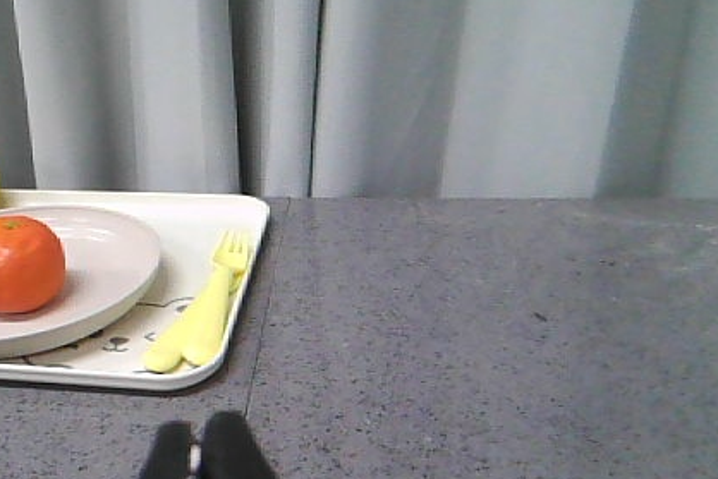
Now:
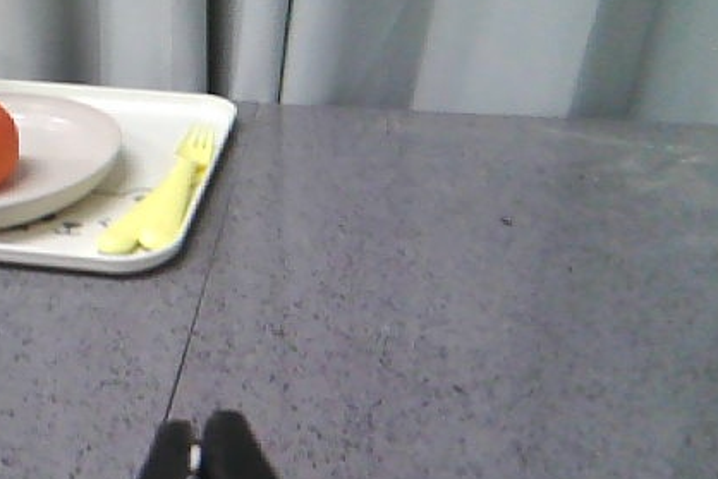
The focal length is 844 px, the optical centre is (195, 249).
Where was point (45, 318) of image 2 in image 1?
[99, 442]
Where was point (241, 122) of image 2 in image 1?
[274, 220]
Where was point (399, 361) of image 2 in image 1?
[442, 475]
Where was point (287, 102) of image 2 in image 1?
[318, 195]
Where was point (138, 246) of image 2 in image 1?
[182, 361]
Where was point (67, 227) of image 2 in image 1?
[115, 343]
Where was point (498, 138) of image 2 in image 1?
[528, 224]
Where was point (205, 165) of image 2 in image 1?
[242, 270]
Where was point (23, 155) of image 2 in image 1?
[69, 269]
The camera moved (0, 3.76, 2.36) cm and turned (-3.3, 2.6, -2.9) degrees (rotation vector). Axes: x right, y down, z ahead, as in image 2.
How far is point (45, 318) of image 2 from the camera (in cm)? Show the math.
In image 1: (99, 442)
Lens distortion: small
Corrected for the turn = (99, 442) rotated by (3.3, -2.6, 2.9) degrees = (53, 387)
Disparity in y = 387 - 318 = 69 px
Pixels from centre = 387 - 249 = 138 px
Depth = (focal length · move down - pixels from centre · move ahead) / disparity = (844 · 3.76 - 138 · 2.36) / 69 = (3173.44 - 325.68) / 69 = 2847.76 / 69 = 41.3 cm
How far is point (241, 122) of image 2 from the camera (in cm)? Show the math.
In image 1: (274, 220)
Lens distortion: small
Corrected for the turn = (274, 220) rotated by (3.3, -2.6, 2.9) degrees = (238, 174)
Disparity in y = 174 - 122 = 52 px
Pixels from centre = 174 - 249 = -75 px
Depth = (focal length · move down - pixels from centre · move ahead) / disparity = (844 · 3.76 - (-75) · 2.36) / 52 = (3173.44 - (-177)) / 52 = 3350.44 / 52 = 64.4 cm
